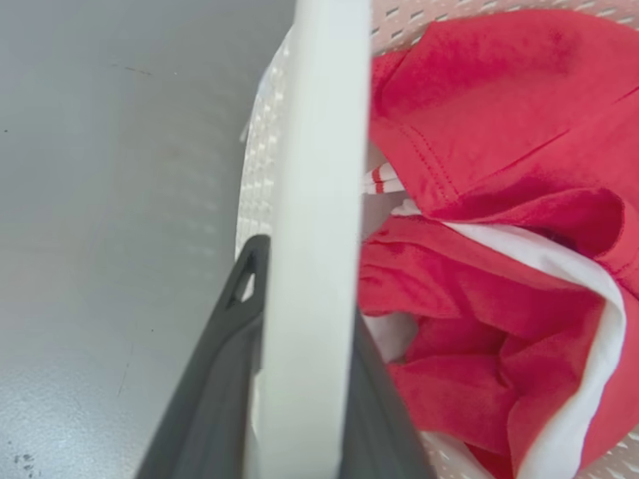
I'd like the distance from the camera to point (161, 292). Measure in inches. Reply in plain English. It's roughly 7.8 inches from the lens.
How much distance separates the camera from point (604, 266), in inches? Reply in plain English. Estimated at 5.9 inches.
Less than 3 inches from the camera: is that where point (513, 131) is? No
